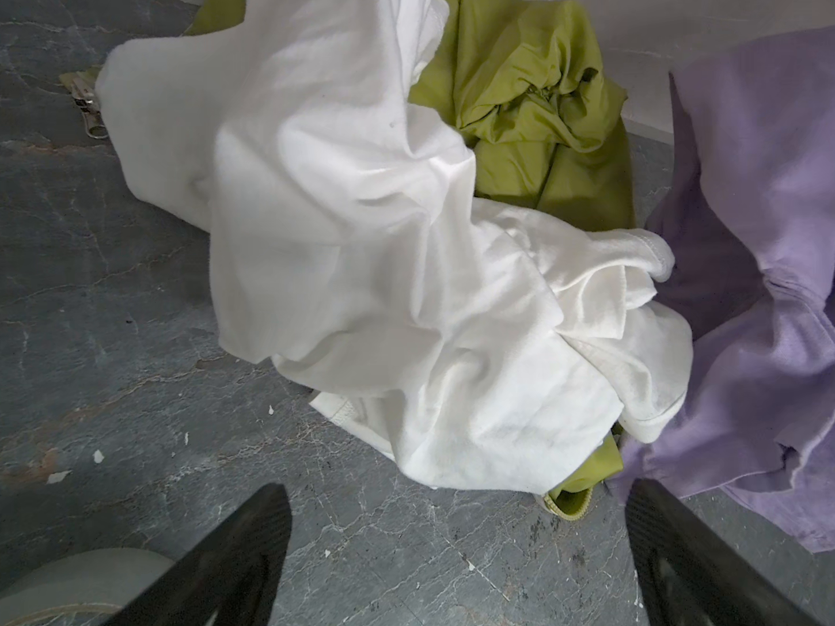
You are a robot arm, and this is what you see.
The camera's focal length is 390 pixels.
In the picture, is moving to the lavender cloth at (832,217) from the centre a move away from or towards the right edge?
Towards.
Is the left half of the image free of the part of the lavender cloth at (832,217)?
Yes.
